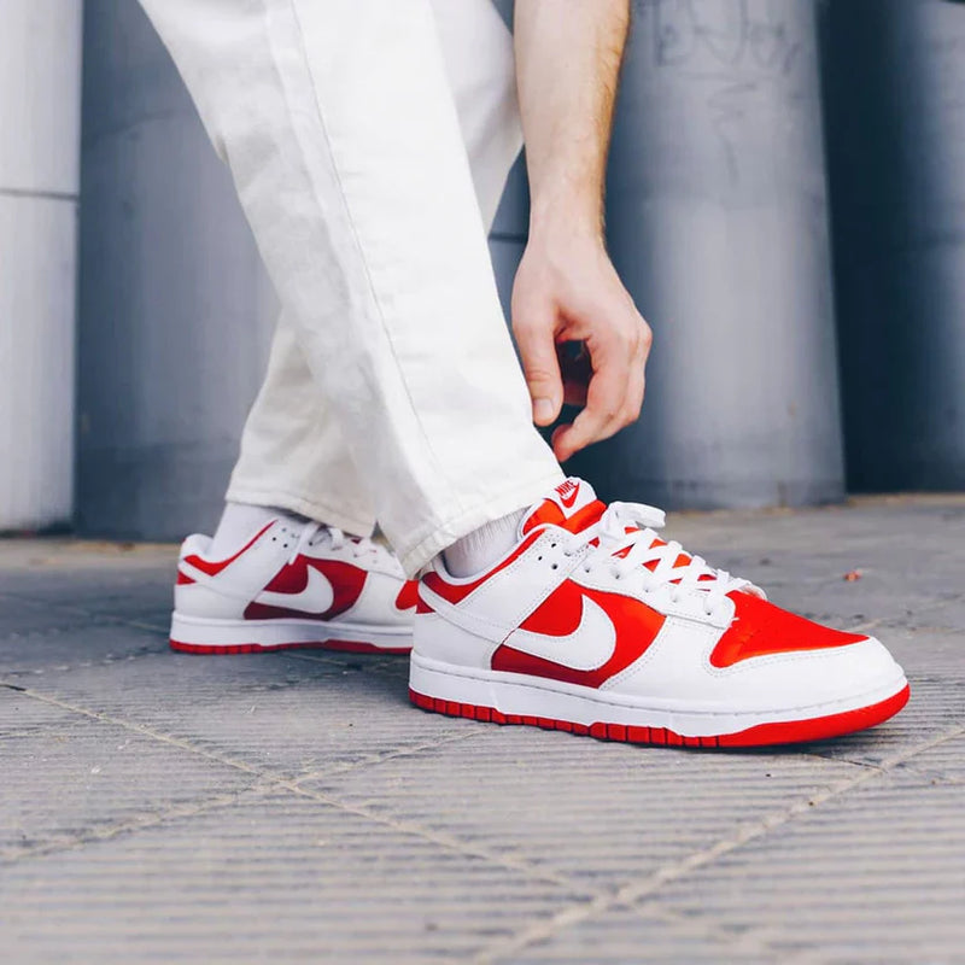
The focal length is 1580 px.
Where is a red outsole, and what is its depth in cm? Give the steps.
Pixel: (673, 738)
Endpoints: (409, 699), (894, 713)
Size in the image = sqrt((894 - 409)**2 + (713 - 699)**2) = 485 px
True size ~ 26.4 cm
Depth = focal length * true size / size in the image = 1580 * 26.4 / 485 = 86.0 cm
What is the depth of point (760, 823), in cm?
75.6
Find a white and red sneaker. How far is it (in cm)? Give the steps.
Pixel: (635, 642)
Endpoints: (421, 602), (906, 689)
Size in the image = sqrt((906 - 421)**2 + (689 - 602)**2) = 493 px
True size ~ 28.5 cm
Depth = focal length * true size / size in the image = 1580 * 28.5 / 493 = 91.3 cm
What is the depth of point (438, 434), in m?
0.916
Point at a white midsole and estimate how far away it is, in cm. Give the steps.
Pixel: (612, 703)
Endpoints: (409, 682), (898, 692)
Size in the image = sqrt((898 - 409)**2 + (692 - 682)**2) = 489 px
True size ~ 28.3 cm
Depth = focal length * true size / size in the image = 1580 * 28.3 / 489 = 91.4 cm
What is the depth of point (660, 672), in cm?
89.2
